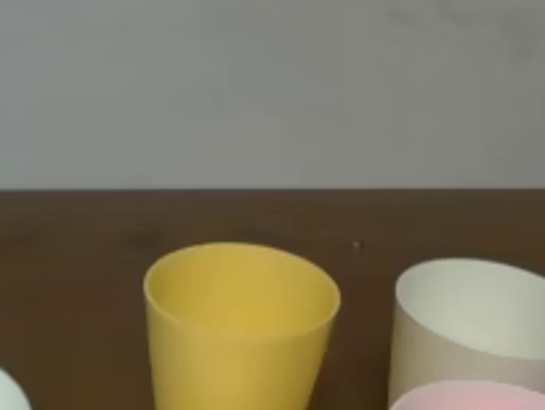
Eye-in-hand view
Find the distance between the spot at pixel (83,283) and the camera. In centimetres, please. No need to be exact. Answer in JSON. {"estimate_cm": 50}
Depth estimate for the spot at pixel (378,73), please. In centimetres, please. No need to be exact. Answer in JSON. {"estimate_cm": 64}
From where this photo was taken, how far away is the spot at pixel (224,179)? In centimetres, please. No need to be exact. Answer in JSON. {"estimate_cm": 65}
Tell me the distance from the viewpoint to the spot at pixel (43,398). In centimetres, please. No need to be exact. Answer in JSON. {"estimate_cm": 39}
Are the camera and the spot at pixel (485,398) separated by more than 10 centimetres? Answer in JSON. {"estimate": true}
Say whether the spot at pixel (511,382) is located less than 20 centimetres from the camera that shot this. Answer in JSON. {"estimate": false}
